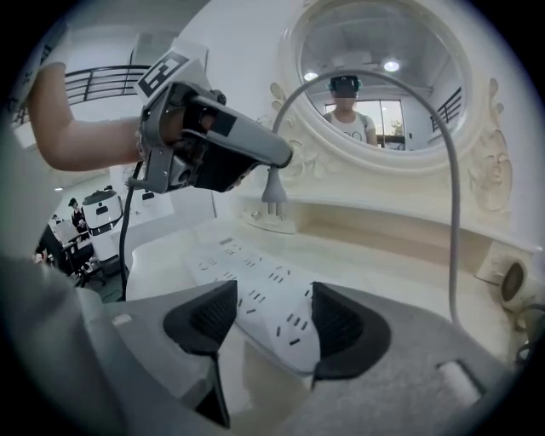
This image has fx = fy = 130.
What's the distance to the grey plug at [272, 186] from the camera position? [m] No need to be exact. 0.14 metres
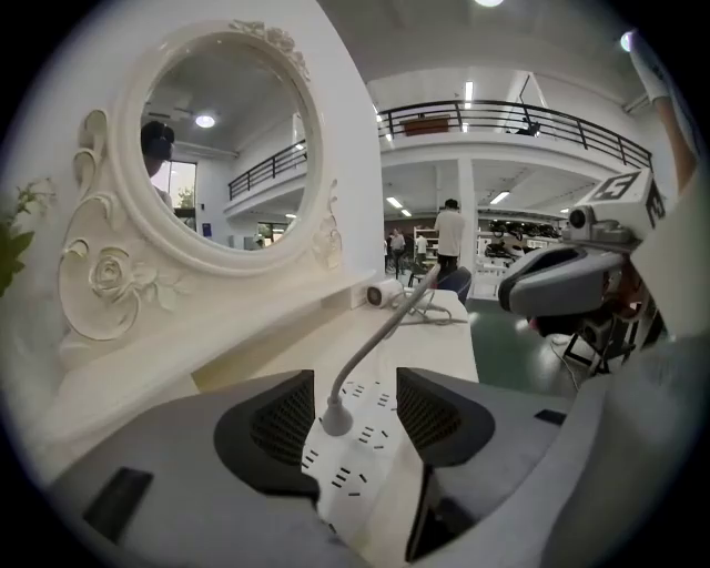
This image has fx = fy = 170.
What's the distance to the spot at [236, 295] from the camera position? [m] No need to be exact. 0.27 metres
